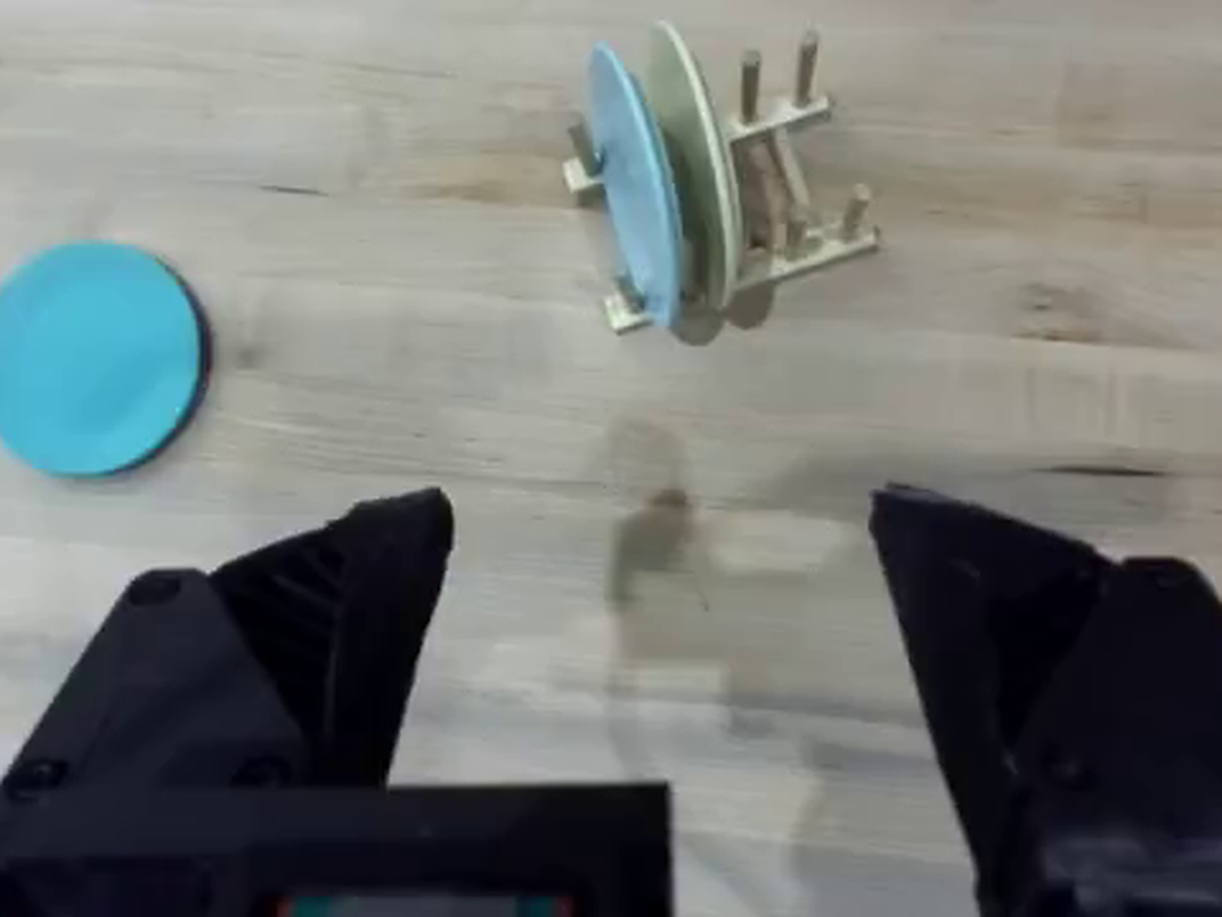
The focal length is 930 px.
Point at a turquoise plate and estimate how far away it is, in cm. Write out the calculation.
Pixel: (85, 357)
Endpoints: (91, 240), (91, 477)
Span in pixels = 477 − 240 = 237 px
Real span ≈ 11.7 cm
Distance from the camera = focal length × real span / span in pixels = 930 × 11.7 / 237 = 45.9 cm
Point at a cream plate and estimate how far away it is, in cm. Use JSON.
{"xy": [686, 154], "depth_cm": 34.3}
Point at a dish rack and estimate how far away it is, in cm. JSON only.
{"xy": [798, 177], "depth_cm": 43.3}
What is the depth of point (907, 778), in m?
0.417
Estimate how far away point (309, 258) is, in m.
0.456
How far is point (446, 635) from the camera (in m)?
0.436
